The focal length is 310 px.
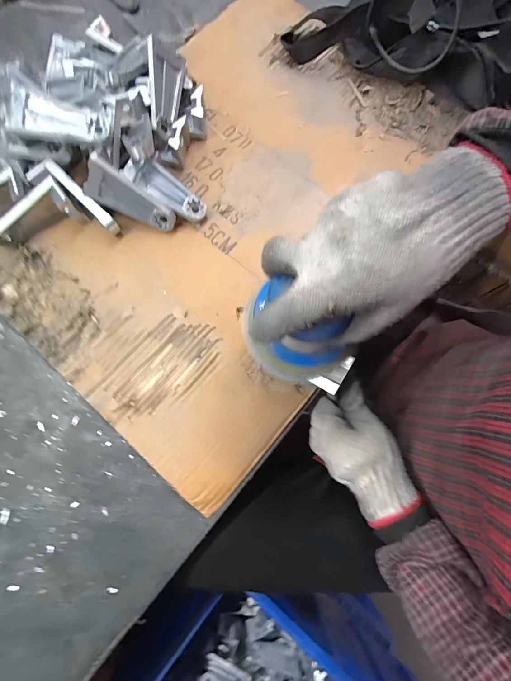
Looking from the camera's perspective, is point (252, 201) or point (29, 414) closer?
point (29, 414)

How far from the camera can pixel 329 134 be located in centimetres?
39.6

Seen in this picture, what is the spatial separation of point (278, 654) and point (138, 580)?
44.0cm

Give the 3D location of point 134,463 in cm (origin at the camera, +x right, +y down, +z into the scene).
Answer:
(-11.9, 12.1, 30.8)

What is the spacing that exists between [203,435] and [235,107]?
1.308ft

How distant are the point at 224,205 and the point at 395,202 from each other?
217mm

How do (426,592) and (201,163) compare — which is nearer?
(426,592)

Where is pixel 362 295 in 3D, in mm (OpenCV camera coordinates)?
(72, -30, 210)

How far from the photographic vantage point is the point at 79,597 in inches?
11.01

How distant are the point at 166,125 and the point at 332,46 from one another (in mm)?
250

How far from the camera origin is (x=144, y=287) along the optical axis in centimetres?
34.2

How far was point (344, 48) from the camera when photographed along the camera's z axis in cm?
40.4

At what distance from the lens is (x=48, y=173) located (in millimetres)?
328

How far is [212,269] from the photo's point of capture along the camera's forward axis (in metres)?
0.350

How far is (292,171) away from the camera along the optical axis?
14.96 inches

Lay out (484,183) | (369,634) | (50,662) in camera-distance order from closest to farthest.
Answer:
1. (484,183)
2. (50,662)
3. (369,634)

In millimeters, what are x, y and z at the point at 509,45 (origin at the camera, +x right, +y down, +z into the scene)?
(305, -354, 375)

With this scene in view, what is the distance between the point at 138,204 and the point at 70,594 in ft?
1.253

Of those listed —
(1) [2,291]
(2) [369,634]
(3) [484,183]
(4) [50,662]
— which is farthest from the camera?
(2) [369,634]

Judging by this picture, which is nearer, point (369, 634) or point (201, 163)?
point (201, 163)

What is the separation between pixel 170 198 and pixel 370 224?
0.753 ft

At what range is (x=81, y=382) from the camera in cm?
31.8

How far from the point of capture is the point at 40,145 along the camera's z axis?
325mm
